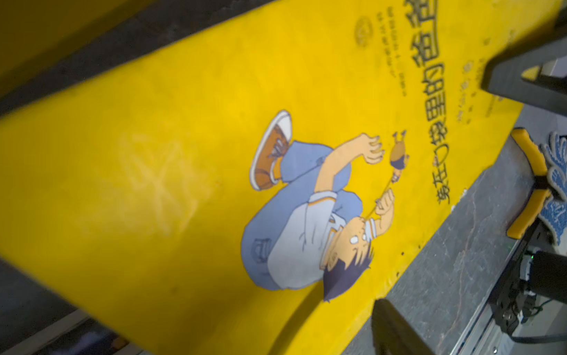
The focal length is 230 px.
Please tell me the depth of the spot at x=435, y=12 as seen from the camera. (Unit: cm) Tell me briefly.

From the lens, the spot at x=435, y=12 is about 9.2 cm away.

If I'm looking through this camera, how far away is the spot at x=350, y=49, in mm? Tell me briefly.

The z-distance from the camera to the spot at x=350, y=49 is 78 mm.

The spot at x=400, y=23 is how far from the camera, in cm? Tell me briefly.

The distance between the lens and the spot at x=400, y=23 is 8.6 cm.

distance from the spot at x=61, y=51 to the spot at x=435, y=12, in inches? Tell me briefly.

The distance separating the spot at x=61, y=51 and the spot at x=435, y=12 is roughly 6.6 in.

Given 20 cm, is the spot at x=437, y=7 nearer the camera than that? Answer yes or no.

yes

